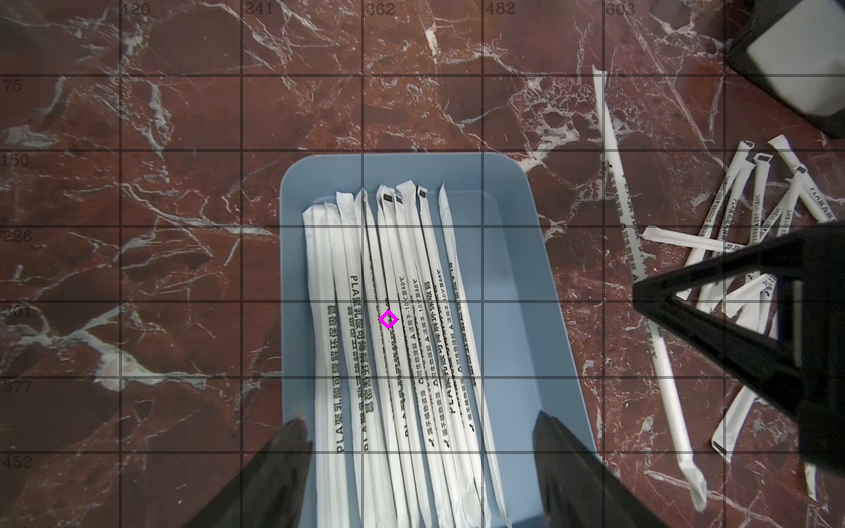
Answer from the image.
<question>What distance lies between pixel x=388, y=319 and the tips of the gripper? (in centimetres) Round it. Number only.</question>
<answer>12</answer>
